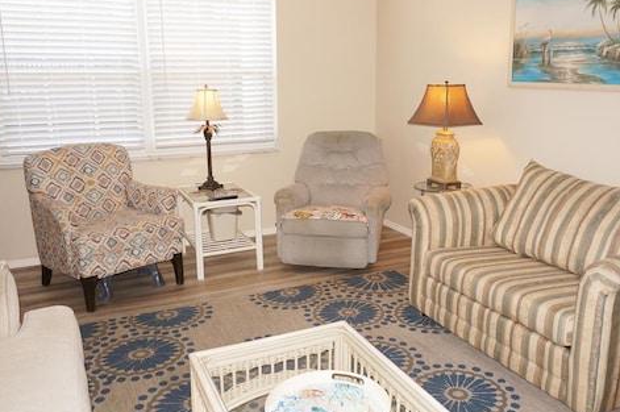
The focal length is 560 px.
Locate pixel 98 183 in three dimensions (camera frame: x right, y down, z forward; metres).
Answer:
(-1.42, -0.15, 3.87)

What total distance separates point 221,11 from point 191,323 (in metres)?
2.61

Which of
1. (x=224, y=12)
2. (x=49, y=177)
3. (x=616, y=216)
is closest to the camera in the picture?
(x=616, y=216)

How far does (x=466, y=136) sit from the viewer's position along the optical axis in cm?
406

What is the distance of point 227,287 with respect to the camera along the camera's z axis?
3783mm

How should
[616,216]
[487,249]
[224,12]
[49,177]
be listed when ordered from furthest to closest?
[224,12] → [49,177] → [487,249] → [616,216]

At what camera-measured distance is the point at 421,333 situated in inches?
119

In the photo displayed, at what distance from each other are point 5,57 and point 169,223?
1739 millimetres

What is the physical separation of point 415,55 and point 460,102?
47.6 inches

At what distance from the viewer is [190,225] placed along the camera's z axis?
4.76 meters

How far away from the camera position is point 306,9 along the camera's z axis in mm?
4794

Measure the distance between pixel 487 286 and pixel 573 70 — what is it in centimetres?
144

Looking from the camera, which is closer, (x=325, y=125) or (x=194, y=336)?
(x=194, y=336)

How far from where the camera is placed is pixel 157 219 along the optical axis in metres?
3.62

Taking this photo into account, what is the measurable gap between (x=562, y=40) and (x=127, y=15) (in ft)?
10.2

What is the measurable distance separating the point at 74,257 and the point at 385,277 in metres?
1.97

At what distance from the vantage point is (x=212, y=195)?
403 cm

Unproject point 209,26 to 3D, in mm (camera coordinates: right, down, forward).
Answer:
(-805, -1449, 4573)

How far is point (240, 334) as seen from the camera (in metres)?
3.09

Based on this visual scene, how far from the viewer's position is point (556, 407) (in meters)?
2.33

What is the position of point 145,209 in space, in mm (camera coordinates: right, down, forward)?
(-1095, 25, 3832)

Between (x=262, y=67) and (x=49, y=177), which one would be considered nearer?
(x=49, y=177)
